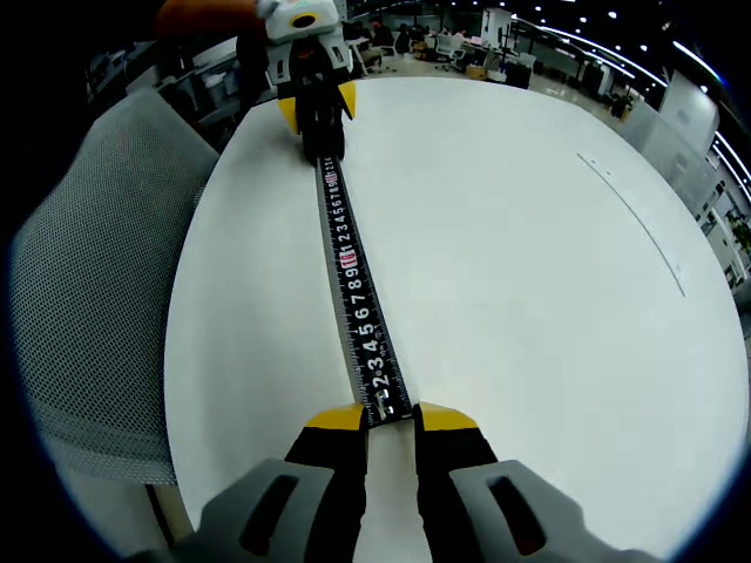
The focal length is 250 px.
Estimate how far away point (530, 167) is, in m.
0.250
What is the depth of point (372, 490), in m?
0.105
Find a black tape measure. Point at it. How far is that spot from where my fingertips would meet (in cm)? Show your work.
Where the fingertips would meet: at (391, 402), depth ≈ 12.5 cm
Black tape measure: at (366, 343), depth ≈ 13.6 cm
Forward = object depth - fingertip depth = 13.6 - 12.5 = 1.1 cm
Right of the fingertips ≈ -1.4 cm
Down from the fingertips ≈ -3.2 cm
Straight-line distance = sqrt(forward^2 + right^2 + down^2) = sqrt(1.1^2 + (-1.4)^2 + (-3.2)^2) = 3.7 cm
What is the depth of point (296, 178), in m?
0.236
